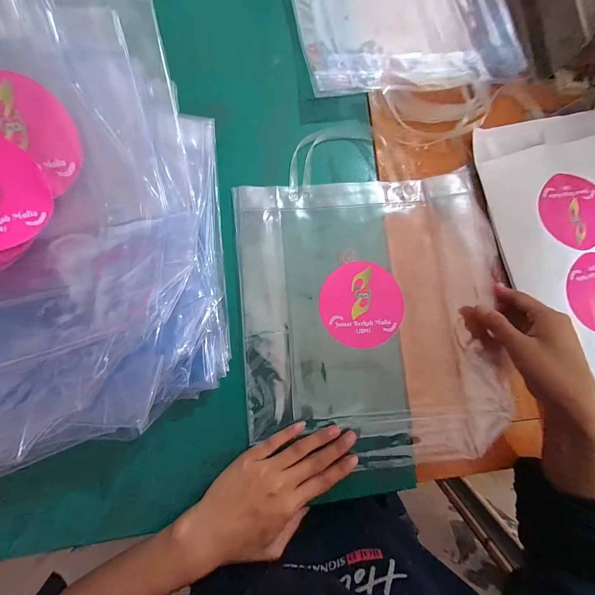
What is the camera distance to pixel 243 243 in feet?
0.94

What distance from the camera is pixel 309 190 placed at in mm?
311

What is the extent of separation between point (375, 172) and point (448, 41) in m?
0.23

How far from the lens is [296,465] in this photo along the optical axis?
9.82 inches

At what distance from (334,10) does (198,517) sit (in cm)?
60.9

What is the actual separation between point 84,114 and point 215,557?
38.8 centimetres

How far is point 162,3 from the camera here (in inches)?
19.98

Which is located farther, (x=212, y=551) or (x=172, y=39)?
(x=172, y=39)

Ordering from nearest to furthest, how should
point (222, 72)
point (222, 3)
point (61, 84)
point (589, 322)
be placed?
point (61, 84) < point (589, 322) < point (222, 3) < point (222, 72)

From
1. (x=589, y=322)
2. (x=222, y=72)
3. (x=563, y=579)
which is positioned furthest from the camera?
(x=222, y=72)

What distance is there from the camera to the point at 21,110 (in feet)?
0.69

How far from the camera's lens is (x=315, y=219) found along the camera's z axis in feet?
1.00

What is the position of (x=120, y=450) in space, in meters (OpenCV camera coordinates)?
(-0.176, 0.152, 0.257)

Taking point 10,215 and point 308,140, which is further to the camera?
point 308,140

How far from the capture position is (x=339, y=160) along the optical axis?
0.32 m

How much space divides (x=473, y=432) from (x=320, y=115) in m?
0.41

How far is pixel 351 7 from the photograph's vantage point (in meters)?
0.36

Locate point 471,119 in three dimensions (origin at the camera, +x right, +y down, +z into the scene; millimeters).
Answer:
(212, -217, 315)

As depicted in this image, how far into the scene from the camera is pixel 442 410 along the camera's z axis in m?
0.28

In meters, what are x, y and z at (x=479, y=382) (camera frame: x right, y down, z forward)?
(0.196, 0.092, 0.279)

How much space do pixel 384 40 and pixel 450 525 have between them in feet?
3.65

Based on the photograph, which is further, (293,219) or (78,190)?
(293,219)

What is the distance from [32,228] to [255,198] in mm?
201
